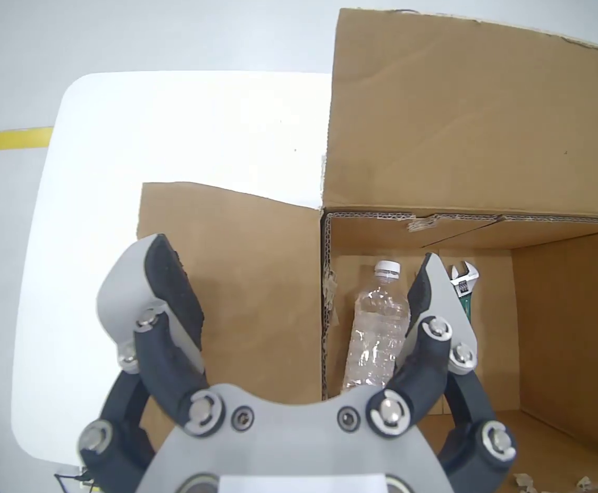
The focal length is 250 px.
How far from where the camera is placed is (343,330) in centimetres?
33.3

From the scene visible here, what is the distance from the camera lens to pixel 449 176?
0.569ft

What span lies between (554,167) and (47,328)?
0.592 metres

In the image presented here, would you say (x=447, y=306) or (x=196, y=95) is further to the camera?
(x=196, y=95)

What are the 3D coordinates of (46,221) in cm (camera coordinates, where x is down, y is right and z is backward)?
(-3.6, -37.4, -34.8)

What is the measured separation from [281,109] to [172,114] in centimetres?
17.1

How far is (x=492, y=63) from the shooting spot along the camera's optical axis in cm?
14.3

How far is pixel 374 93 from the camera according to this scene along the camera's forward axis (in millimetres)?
148

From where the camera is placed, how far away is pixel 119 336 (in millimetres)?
80

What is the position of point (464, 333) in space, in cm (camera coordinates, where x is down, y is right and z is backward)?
(3.0, 5.8, -8.5)

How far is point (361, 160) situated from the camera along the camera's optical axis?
167 mm

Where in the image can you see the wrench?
(461,285)

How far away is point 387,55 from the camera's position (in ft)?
0.455

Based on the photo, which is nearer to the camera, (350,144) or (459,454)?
(459,454)

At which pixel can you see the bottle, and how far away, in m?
(379, 330), 0.303 m

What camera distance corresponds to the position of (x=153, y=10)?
1125mm

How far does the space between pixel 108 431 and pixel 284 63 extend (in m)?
1.354

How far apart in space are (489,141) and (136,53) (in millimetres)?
1514
